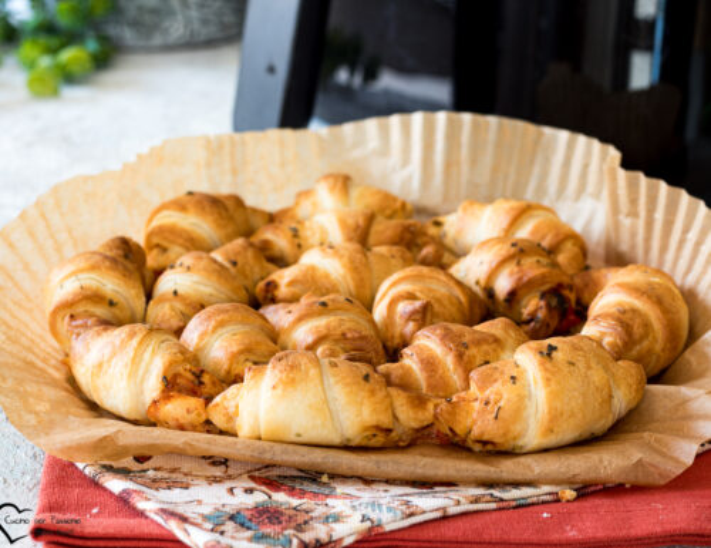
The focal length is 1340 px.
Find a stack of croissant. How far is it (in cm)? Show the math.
Pixel: (364, 322)
Endpoints: (51, 311), (683, 333)
Apparent size = √((683 − 51)² + (333 − 311)²) = 632 px
True size ≈ 22.7 cm
Depth = focal length × true size ÷ apparent size = 1340 × 22.7 ÷ 632 = 48.1 cm
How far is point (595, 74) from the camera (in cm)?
59.4
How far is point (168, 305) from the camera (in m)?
0.499
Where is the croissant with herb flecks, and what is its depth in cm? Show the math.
Pixel: (519, 283)
Endpoints: (469, 252), (575, 320)
Apparent size = √((575 − 469)² + (320 − 252)²) = 126 px
True size ≈ 4.7 cm
Depth = focal length × true size ÷ apparent size = 1340 × 4.7 ÷ 126 = 50.0 cm
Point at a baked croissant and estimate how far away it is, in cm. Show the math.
Pixel: (322, 404)
Endpoints: (216, 399), (432, 410)
Apparent size = √((432 − 216)² + (410 − 399)²) = 216 px
True size ≈ 7.0 cm
Depth = focal length × true size ÷ apparent size = 1340 × 7.0 ÷ 216 = 43.4 cm
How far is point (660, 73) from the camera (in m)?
0.576
